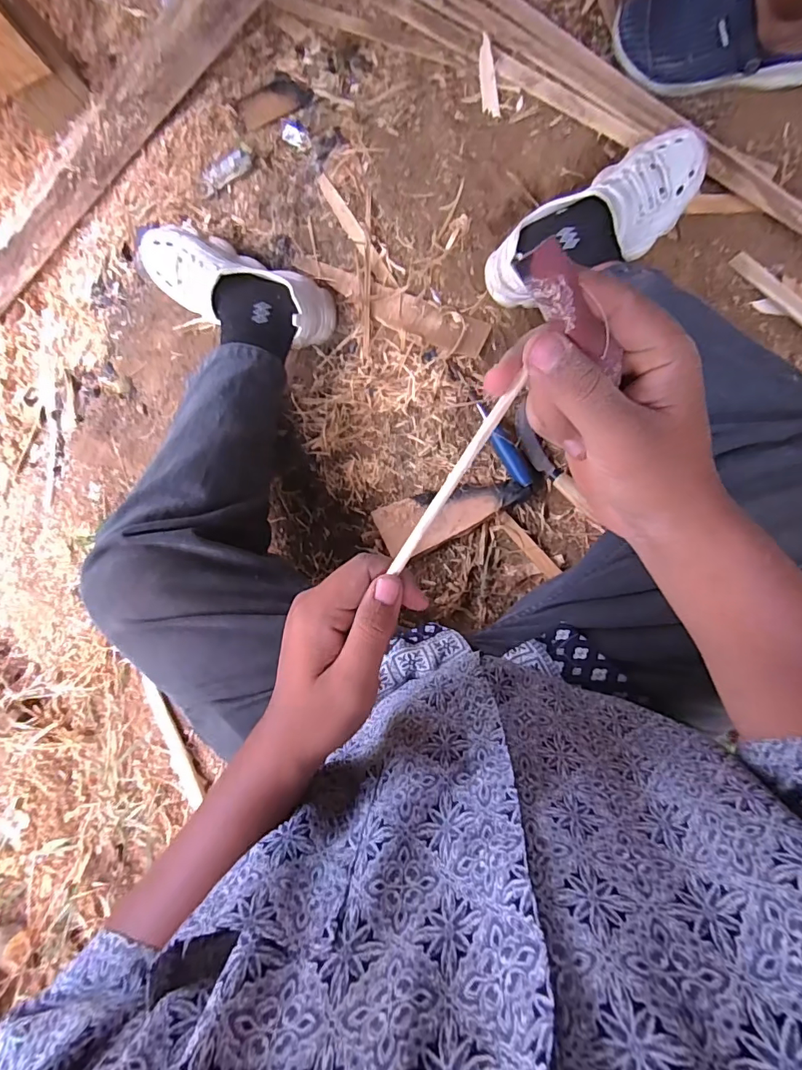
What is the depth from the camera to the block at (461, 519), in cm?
65.7
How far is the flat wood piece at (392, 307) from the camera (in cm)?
70.5
